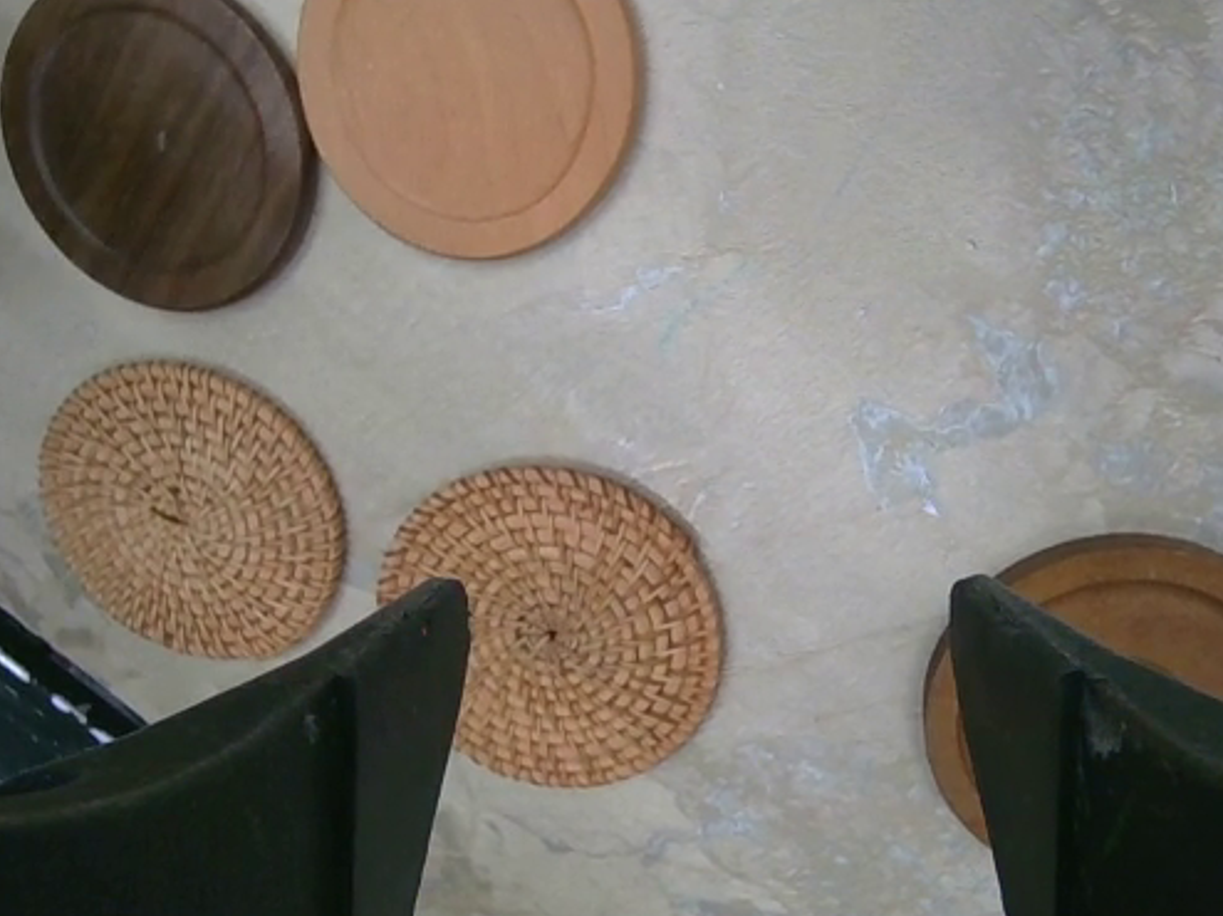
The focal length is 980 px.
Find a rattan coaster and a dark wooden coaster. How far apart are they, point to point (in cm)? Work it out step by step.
Rattan coaster: at (194, 516), depth: about 29.9 cm
Dark wooden coaster: at (149, 107), depth: about 26.1 cm
Difference across the image: about 11.2 cm
Depth difference = 29.9 - 26.1 = 3.8 cm
Total distance = sqrt(difference across the image^2 + depth difference^2) = sqrt(11.2^2 + 3.8^2) = 11.8 cm
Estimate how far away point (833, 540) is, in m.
0.278
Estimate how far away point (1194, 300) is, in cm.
24.4
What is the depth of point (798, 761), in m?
0.303
